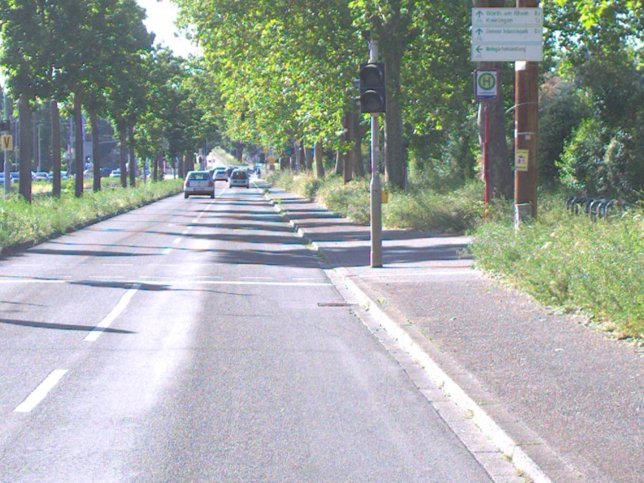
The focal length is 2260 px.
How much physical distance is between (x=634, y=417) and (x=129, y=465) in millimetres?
3070

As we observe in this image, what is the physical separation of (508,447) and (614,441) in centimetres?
73

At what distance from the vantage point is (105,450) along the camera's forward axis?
12009 mm

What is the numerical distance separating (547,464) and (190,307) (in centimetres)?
1281

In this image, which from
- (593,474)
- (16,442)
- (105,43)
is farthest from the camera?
(105,43)

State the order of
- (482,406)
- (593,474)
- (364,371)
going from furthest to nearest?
1. (364,371)
2. (482,406)
3. (593,474)

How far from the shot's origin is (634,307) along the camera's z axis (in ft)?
62.3

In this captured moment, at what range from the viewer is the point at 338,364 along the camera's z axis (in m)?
17.4

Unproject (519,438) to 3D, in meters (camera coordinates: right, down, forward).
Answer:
(1.08, 1.07, 12.39)

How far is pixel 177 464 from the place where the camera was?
37.6ft

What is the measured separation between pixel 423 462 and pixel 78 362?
599 centimetres

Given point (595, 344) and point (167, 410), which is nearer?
point (167, 410)

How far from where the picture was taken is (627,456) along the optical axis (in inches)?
439

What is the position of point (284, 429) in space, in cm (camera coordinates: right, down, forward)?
(-22, 108, 1303)

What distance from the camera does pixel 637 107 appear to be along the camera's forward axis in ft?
201

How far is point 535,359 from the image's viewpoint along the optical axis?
649 inches

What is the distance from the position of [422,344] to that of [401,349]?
0.57 metres

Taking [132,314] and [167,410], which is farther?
[132,314]

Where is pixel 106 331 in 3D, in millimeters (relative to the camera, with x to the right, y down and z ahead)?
(-1935, 807, 20263)

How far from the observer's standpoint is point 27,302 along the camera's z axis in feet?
79.4

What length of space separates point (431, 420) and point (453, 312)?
25.9 feet

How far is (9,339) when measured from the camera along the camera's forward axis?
769 inches

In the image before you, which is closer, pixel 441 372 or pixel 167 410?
pixel 167 410
